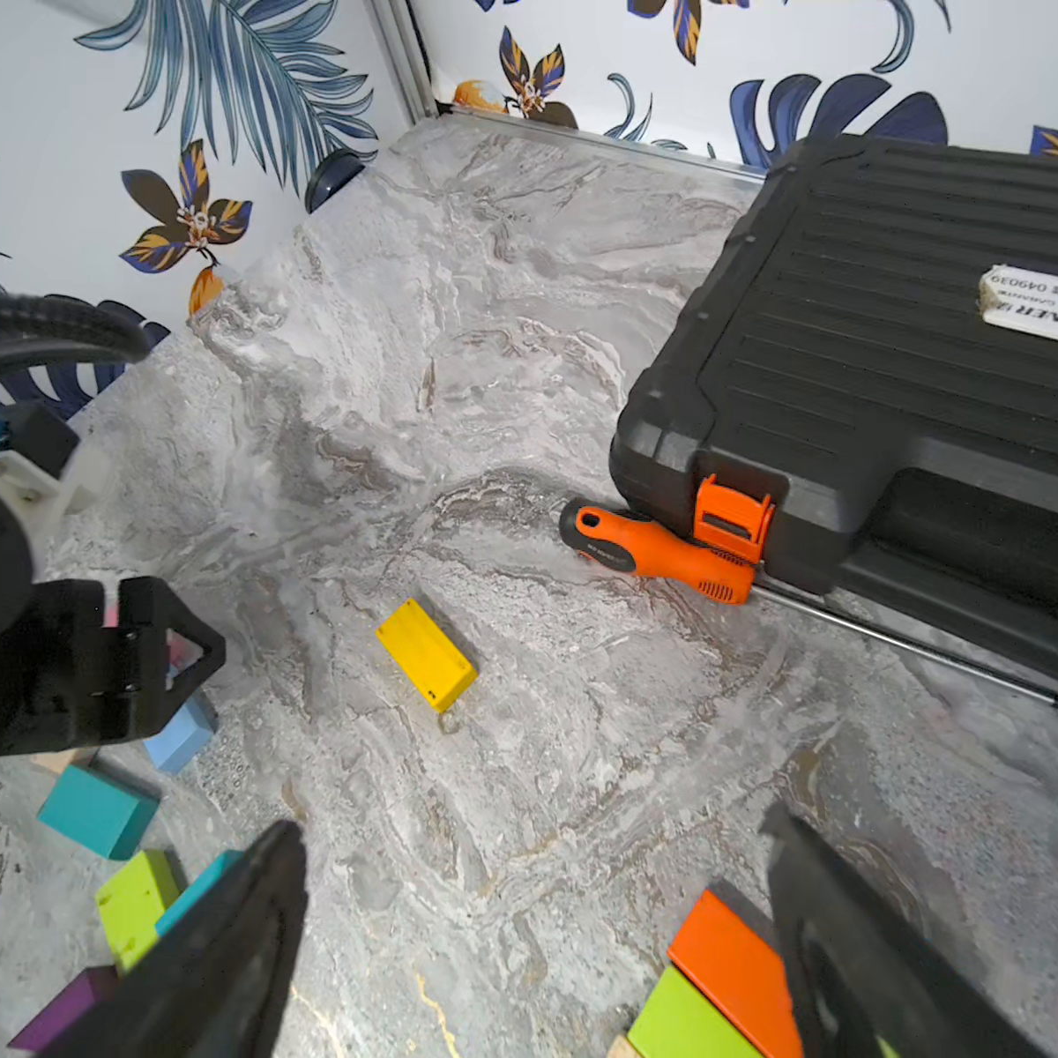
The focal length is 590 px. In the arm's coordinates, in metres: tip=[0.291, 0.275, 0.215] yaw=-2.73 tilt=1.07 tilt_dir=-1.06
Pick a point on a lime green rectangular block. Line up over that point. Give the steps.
Lime green rectangular block: pixel (681, 1026)
Going straight down, the gripper lands at: (624, 916)
Gap right in the image ~ 0.020 m
Gap up in the image ~ -0.035 m
Image right, in the arm's axes = (cos(yaw), sin(yaw)) = (cos(-2.73), sin(-2.73)) = (-0.916, -0.400)
Image up, in the arm's axes = (-sin(yaw), cos(yaw)) = (0.400, -0.916)
Move = gap right * image right + gap up * image up = 0.020 * (-0.916, -0.400) + (-0.035) * (0.400, -0.916) = (-0.032, 0.024) m
Goal = tip + move = (0.291, 0.275) + (-0.032, 0.024) = (0.259, 0.299) m
Distance to move = sqrt((-0.032)**2 + 0.024**2) = 0.040 m
Lined up before the move (within 0.02 m)? 0.040 >= 0.02, so no
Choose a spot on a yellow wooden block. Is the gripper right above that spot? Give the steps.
Yellow wooden block: pixel (434, 663)
Going straight down, the gripper lands at: (624, 916)
Gap right in the image ~ -0.095 m
Gap up in the image ~ 0.109 m
Image right, in the arm's axes = (cos(yaw), sin(yaw)) = (cos(-2.73), sin(-2.73)) = (-0.916, -0.400)
Image up, in the arm's axes = (-sin(yaw), cos(yaw)) = (0.400, -0.916)
Move = gap right * image right + gap up * image up = -0.095 * (-0.916, -0.400) + 0.109 * (0.400, -0.916) = (0.131, -0.062) m
Goal = tip + move = (0.291, 0.275) + (0.131, -0.062) = (0.422, 0.213) m
Distance to move = sqrt(0.131**2 + (-0.062)**2) = 0.145 m
Lined up (within 0.02 m)? 0.145 >= 0.02, so no
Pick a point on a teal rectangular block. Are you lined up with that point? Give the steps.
Teal rectangular block: pixel (93, 809)
Going straight down, the gripper lands at: (624, 916)
Gap right in the image ~ -0.284 m
Gap up in the image ~ 0.044 m
Image right, in the arm's axes = (cos(yaw), sin(yaw)) = (cos(-2.73), sin(-2.73)) = (-0.916, -0.400)
Image up, in the arm's axes = (-sin(yaw), cos(yaw)) = (0.400, -0.916)
Move = gap right * image right + gap up * image up = -0.284 * (-0.916, -0.400) + 0.044 * (0.400, -0.916) = (0.278, 0.073) m
Goal = tip + move = (0.291, 0.275) + (0.278, 0.073) = (0.569, 0.348) m
Distance to move = sqrt(0.278**2 + 0.073**2) = 0.287 m
Lined up (within 0.02 m)? 0.287 >= 0.02, so no
